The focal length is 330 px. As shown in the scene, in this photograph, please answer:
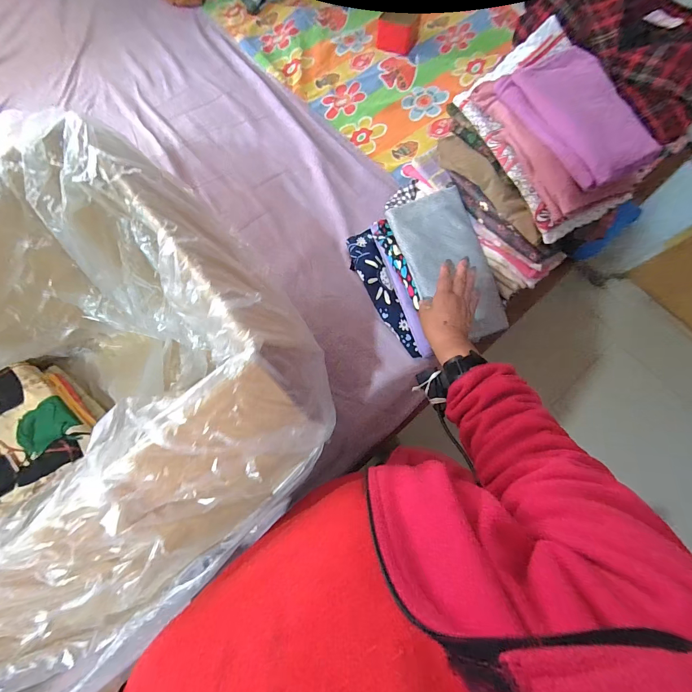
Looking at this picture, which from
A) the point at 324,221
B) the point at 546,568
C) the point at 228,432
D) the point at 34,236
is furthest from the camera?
the point at 324,221

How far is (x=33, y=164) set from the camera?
1.275 ft

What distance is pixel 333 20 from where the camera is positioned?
979 millimetres

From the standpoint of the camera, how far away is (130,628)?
347 mm

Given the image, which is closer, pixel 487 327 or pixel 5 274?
pixel 5 274

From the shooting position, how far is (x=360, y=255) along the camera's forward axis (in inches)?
28.68

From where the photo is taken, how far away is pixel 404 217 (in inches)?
25.93

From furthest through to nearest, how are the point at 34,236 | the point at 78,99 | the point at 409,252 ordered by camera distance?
the point at 78,99
the point at 409,252
the point at 34,236

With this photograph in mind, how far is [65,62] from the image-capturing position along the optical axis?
93.6cm

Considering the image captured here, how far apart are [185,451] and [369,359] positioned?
43.3cm

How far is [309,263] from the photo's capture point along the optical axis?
75.6cm

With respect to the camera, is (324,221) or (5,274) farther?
(324,221)

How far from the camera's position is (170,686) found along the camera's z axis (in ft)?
0.717

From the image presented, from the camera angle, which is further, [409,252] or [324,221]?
[324,221]

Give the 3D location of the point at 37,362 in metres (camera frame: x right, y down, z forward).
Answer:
(-0.583, 0.030, 0.627)

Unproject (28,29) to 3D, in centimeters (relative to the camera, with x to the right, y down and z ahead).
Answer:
(-95.5, -95.2, 99.8)

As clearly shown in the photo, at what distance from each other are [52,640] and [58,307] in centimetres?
43.2

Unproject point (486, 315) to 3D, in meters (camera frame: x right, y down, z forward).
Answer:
(0.277, -0.060, 0.652)

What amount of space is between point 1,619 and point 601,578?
48.8 centimetres

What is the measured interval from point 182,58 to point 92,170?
0.836 m

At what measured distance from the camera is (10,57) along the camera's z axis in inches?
38.07

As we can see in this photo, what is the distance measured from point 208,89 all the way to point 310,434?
38.72 inches
